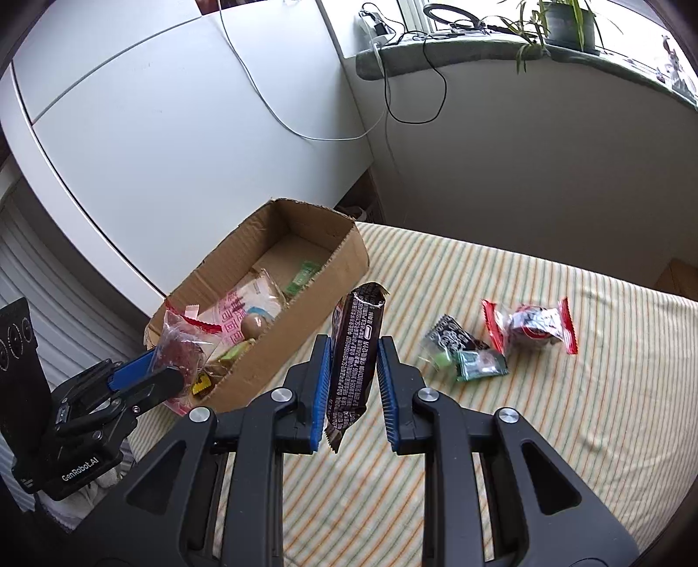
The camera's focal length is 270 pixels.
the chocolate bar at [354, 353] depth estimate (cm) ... 10.9
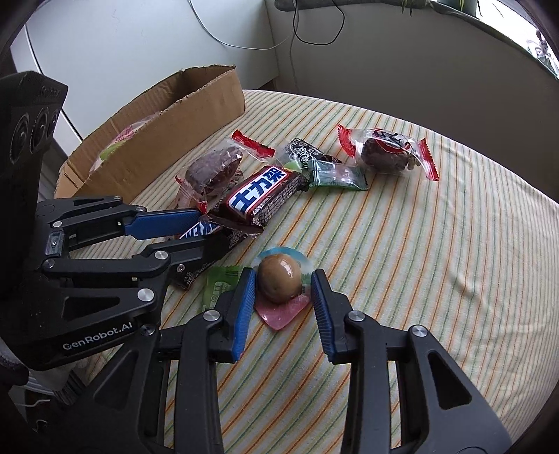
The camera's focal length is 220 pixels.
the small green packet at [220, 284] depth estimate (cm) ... 12.7
